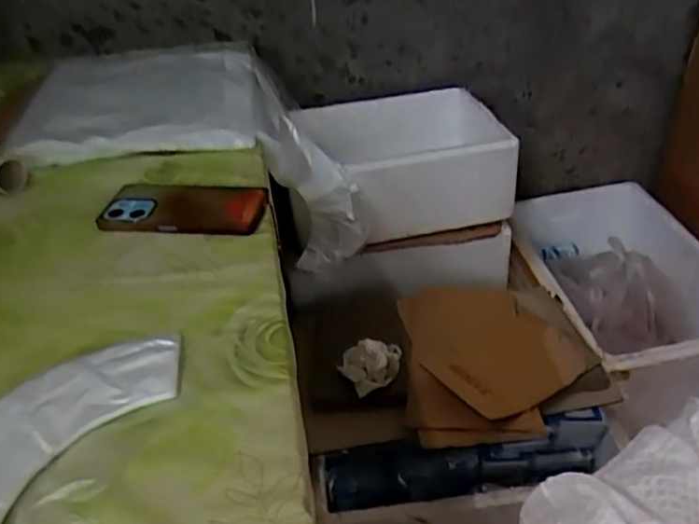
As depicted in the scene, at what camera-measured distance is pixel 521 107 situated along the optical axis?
1363mm

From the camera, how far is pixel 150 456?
0.43m

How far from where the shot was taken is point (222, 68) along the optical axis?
888 millimetres

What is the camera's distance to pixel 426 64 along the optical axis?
1179 mm

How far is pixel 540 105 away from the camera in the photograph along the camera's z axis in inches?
53.37

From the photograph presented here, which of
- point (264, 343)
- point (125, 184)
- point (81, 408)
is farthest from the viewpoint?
point (125, 184)

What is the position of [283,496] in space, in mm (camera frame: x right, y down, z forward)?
(-41, 145, 394)

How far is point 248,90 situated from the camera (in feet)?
2.86

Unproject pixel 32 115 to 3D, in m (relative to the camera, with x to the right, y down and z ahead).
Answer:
(-0.375, -0.174, 0.770)

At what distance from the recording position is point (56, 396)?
460mm

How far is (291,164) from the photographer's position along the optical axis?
0.91 metres

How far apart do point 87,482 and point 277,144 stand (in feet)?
1.63

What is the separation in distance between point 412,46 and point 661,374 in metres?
0.72

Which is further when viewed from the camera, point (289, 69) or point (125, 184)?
point (289, 69)

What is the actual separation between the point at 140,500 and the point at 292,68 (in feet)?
2.77

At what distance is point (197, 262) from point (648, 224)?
3.498 feet

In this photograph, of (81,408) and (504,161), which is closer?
(81,408)

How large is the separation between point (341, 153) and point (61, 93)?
1.625 ft

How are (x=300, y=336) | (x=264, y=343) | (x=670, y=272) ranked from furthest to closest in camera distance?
1. (x=670, y=272)
2. (x=300, y=336)
3. (x=264, y=343)

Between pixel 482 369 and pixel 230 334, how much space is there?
0.44 m

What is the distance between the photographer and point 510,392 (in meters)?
0.82

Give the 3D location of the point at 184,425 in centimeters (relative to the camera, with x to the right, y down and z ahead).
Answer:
(-11.4, 11.3, 44.3)
